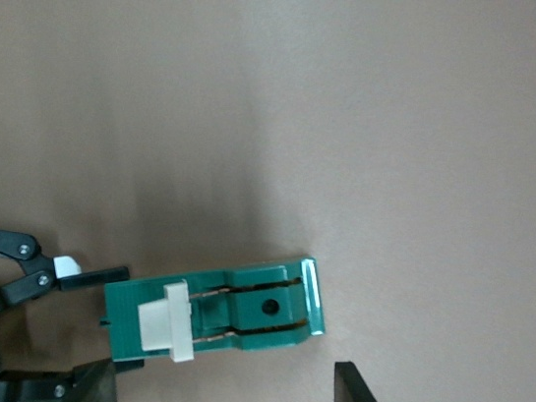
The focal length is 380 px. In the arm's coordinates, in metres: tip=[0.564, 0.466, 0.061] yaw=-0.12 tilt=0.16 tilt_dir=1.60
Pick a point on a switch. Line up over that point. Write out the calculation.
Switch: pixel (257, 309)
Spot straight below the gripper: (229, 352)
Offset right in the image ≈ 0.015 m
Offset up in the image ≈ 0.024 m
Image right, in the arm's axes = (cos(yaw), sin(yaw)) = (cos(-0.12), sin(-0.12)) = (0.993, -0.120)
Image up, in the arm's axes = (-sin(yaw), cos(yaw)) = (0.120, 0.993)
Move = offset right × image right + offset up × image up = 0.015 × (0.993, -0.120) + 0.024 × (0.120, 0.993) = (0.018, 0.022) m
New position = tip + move = (0.564, 0.466) + (0.018, 0.022) = (0.582, 0.488) m
Distance to move = √(0.018² + 0.022²) = 0.028 m
Already lined up (within 0.02 m)? 0.028 ≥ 0.02, so no
